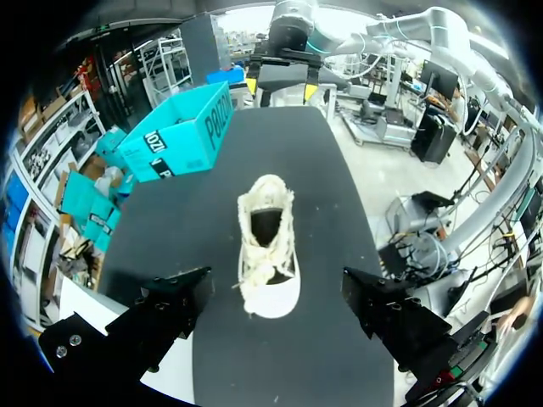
I'd like the distance from the camera to the point at 146,98. Reply in plain English. -> Somewhere near 2298 mm.
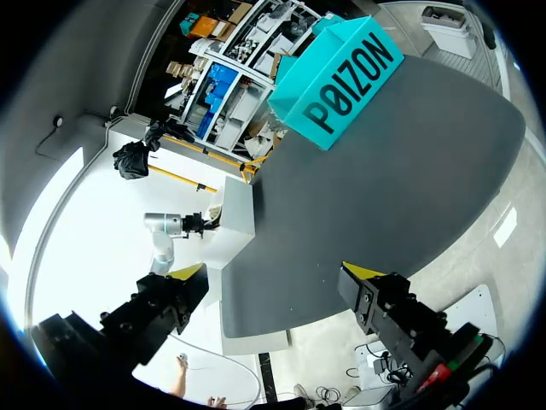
I'd like the distance from the camera to the point at 304,256. Reply in plain English. -> Somewhere near 419 mm.
